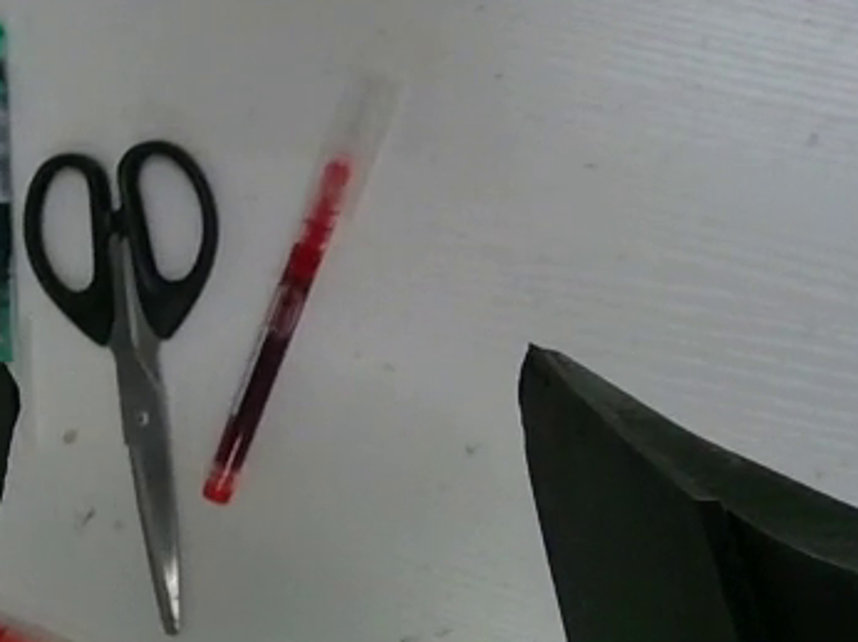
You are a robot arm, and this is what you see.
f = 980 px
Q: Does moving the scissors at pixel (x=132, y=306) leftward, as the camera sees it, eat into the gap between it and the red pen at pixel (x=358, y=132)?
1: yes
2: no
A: 2
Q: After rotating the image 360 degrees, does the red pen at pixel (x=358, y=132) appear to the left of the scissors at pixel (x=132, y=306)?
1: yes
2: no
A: 2
